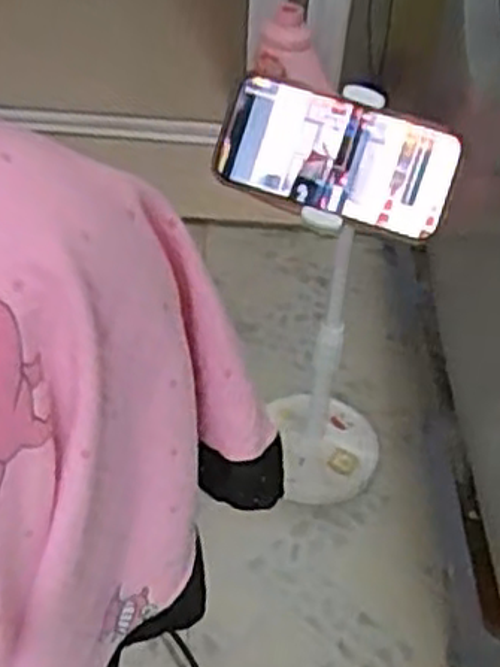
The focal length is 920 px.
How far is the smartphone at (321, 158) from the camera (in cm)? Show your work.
Opposite edges: (221, 126), (448, 199)
Physical span parallel to the image plane ≈ 15.0 cm
Span in the image = sqrt((448 - 221)^2 + (199 - 126)^2) = 238 px
Depth = focal length * physical span / span in the image = 920 * 15.0 / 238 = 58.0 cm
